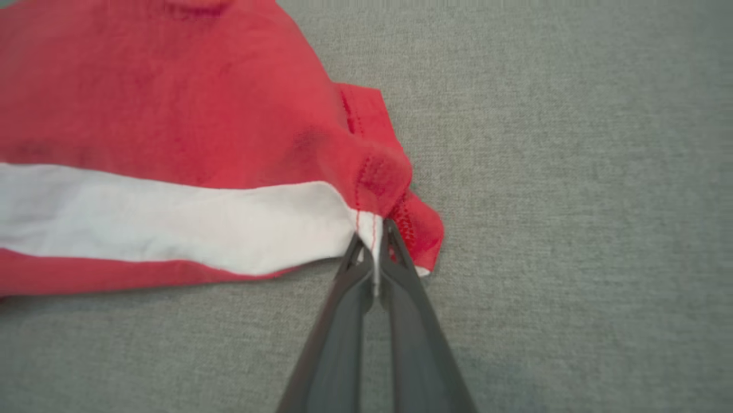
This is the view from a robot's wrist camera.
How far is pixel (x=319, y=332) from where the picture was taken? Roughly is fine. Don't use digits.
Six centimetres
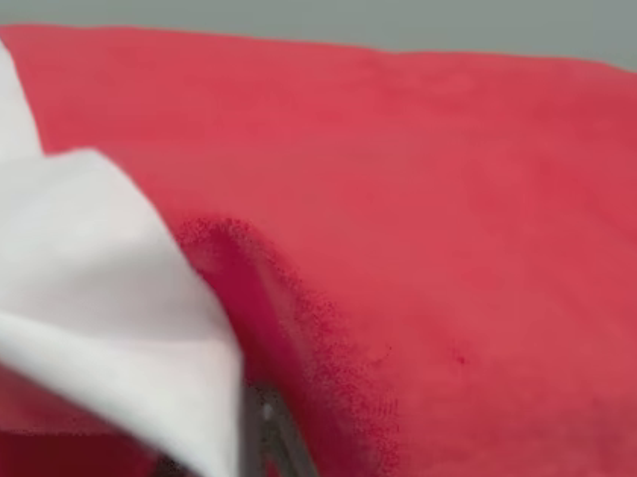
How far is pixel (x=376, y=152) from where the picture was taken? Roughly is fine. Don't use digits.
Fourteen centimetres
